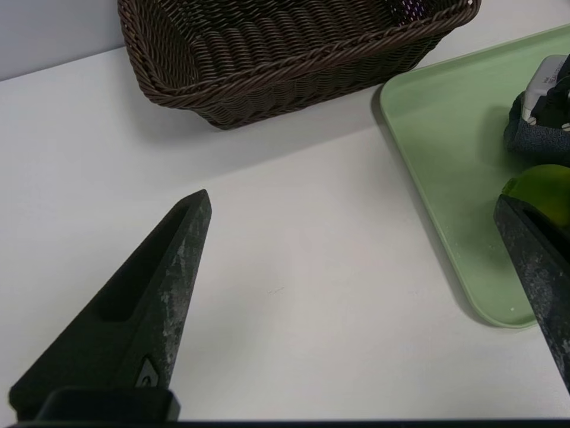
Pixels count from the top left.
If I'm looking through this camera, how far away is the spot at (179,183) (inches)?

Looks like 15.6 in.

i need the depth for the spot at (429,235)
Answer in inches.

Around 13.2 in.

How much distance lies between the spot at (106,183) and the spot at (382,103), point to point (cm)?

Looks like 29.4 cm.

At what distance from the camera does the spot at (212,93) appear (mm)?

Roughly 306 mm from the viewpoint.

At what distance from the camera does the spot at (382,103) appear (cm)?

About 38.6 cm from the camera.

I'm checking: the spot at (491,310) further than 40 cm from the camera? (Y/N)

N.

